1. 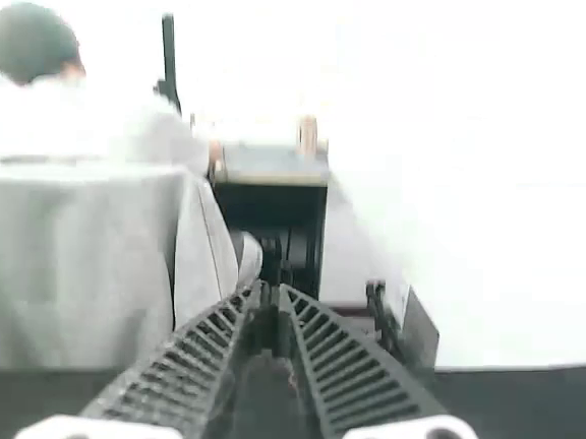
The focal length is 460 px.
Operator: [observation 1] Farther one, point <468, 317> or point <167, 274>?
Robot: point <468, 317>
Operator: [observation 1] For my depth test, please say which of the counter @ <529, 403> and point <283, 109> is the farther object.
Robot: point <283, 109>
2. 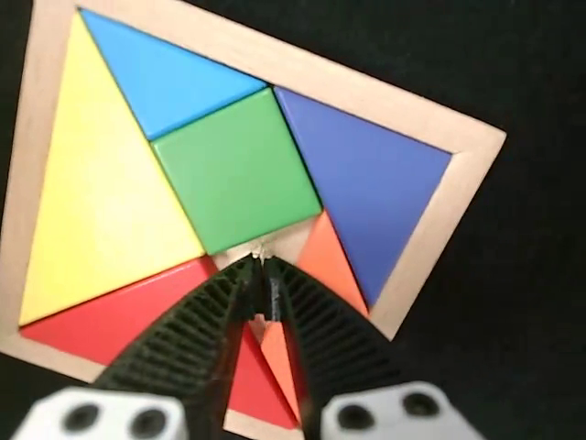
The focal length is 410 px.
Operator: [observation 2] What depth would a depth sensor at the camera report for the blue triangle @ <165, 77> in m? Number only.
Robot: 0.11
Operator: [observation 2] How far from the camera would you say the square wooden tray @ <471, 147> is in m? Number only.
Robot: 0.11
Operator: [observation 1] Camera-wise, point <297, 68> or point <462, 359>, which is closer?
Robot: point <462, 359>
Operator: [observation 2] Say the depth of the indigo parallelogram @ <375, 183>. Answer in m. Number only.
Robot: 0.12
